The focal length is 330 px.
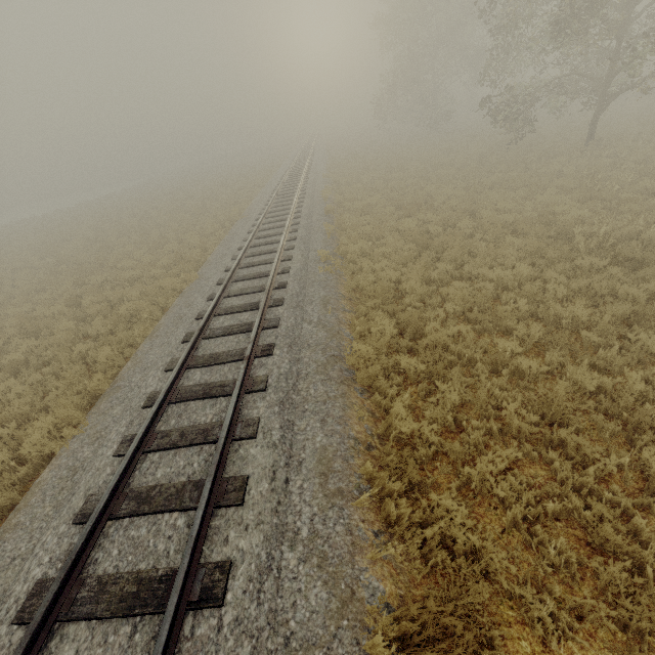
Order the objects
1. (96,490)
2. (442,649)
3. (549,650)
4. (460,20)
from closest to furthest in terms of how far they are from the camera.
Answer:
(442,649) < (549,650) < (96,490) < (460,20)

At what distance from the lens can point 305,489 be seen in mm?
4621

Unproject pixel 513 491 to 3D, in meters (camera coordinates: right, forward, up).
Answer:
(2.53, 4.46, -2.24)

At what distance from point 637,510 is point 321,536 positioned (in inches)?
148

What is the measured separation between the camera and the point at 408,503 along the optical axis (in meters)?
4.71

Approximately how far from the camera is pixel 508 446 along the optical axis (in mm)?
5156

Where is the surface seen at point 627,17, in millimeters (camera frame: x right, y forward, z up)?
(14553, 15867, 14999)

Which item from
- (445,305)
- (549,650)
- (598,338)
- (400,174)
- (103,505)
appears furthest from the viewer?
(400,174)

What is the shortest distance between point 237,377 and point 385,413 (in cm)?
304

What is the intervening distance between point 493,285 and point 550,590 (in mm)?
6905

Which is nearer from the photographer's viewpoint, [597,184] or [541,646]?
[541,646]

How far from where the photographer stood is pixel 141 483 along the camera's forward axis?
16.5ft

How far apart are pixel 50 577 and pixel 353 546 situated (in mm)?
3821

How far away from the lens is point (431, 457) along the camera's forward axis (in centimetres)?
521

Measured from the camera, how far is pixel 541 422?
206 inches

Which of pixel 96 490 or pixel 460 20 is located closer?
pixel 96 490

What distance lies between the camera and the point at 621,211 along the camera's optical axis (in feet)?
36.0

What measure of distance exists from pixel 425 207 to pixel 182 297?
36.9 feet

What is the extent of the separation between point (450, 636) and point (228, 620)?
235 centimetres

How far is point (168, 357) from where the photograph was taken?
7812mm

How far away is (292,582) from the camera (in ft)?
12.2

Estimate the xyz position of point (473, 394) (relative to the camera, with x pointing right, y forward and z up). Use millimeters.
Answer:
(2547, 5719, -1171)
